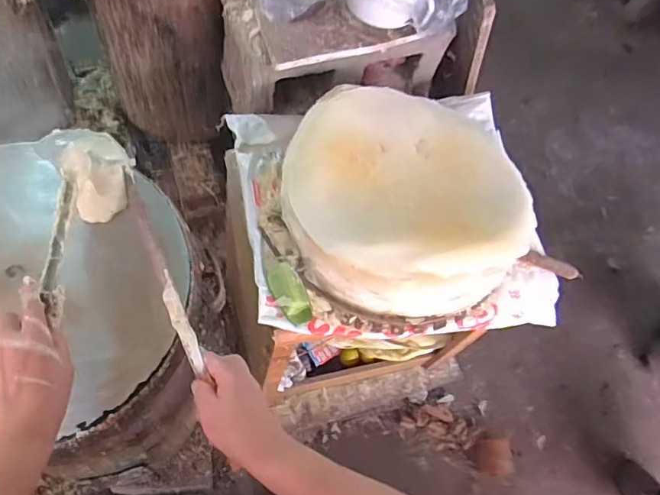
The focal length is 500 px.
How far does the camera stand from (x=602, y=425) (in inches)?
59.18

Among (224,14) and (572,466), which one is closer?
(224,14)

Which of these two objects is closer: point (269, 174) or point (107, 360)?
point (107, 360)

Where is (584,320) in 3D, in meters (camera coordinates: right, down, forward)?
(0.739, 0.228, 1.610)

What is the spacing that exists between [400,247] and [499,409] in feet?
3.16

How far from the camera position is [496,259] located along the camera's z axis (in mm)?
735

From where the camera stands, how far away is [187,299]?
0.55m

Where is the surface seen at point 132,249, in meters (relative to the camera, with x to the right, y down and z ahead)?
(-0.233, 0.003, 0.566)

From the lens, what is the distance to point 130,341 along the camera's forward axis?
0.50 metres

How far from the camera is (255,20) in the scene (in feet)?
2.93

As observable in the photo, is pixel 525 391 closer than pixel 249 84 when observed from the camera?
No

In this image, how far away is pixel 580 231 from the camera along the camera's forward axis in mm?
1782

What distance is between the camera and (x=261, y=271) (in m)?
0.78

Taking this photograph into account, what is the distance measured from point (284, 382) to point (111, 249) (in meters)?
0.64

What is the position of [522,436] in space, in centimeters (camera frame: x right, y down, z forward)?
(52.4, 53.4, 144.7)

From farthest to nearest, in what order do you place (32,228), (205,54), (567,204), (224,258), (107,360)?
1. (567,204)
2. (224,258)
3. (205,54)
4. (32,228)
5. (107,360)

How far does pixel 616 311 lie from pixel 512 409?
441 millimetres

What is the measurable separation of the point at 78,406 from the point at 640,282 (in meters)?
1.71

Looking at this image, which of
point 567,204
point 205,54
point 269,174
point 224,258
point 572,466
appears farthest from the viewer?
point 567,204

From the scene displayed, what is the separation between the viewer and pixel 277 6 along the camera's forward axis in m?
0.83

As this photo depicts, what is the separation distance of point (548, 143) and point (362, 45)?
1236mm

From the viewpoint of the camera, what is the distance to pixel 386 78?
104.9 cm

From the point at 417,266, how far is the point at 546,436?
3.266 feet
